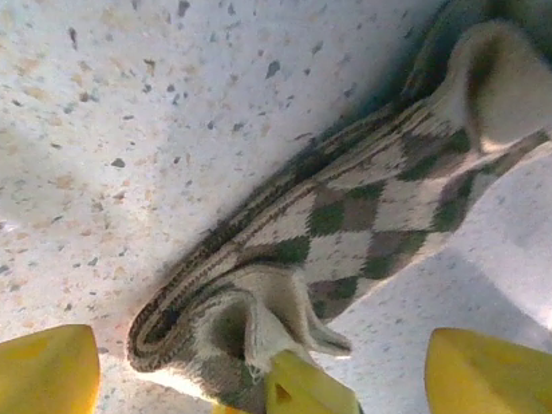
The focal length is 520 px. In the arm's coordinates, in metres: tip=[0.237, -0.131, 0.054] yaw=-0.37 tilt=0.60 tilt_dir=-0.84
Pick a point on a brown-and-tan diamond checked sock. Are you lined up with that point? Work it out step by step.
Brown-and-tan diamond checked sock: at (389, 202)
Going straight down, the gripper lands at: (158, 196)
Error right in the image ≈ 0.065 m
Error up in the image ≈ -0.025 m
Image right, in the arm's axes = (cos(yaw), sin(yaw)) = (cos(-0.37), sin(-0.37)) = (0.932, -0.362)
Image up, in the arm's axes = (-sin(yaw), cos(yaw)) = (0.362, 0.932)
Move = error right * image right + error up * image up = 0.065 * (0.932, -0.362) + (-0.025) * (0.362, 0.932) = (0.052, -0.047) m
Goal = tip + move = (0.237, -0.131) + (0.052, -0.047) = (0.289, -0.178) m
Distance to move = sqrt(0.052^2 + (-0.047)^2) = 0.070 m
Lined up (within 0.02 m)? 0.070 >= 0.02, so no
